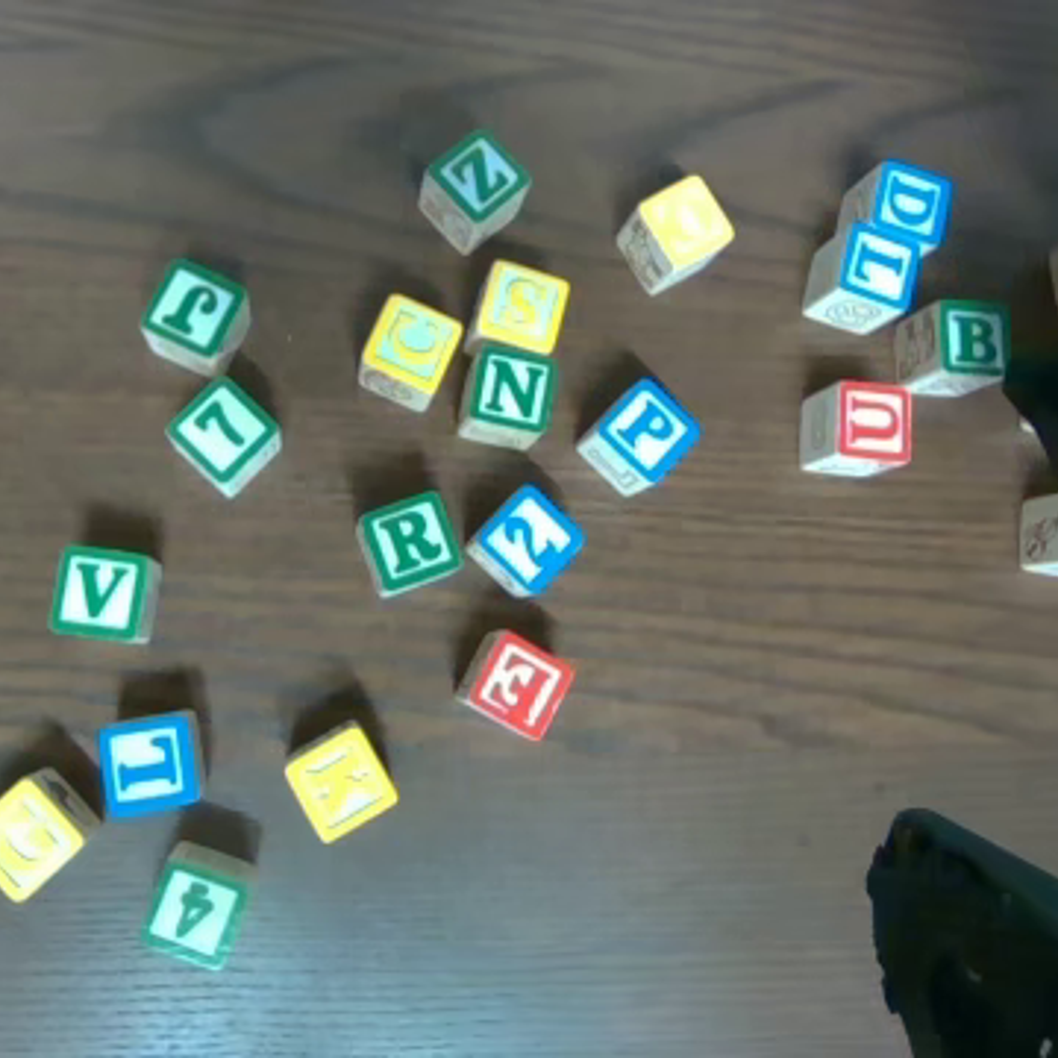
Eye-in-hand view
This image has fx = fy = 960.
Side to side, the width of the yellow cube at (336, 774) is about 3.0 centimetres.
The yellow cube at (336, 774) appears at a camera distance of 33.0 centimetres.
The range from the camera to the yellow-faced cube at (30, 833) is 31.8 centimetres.
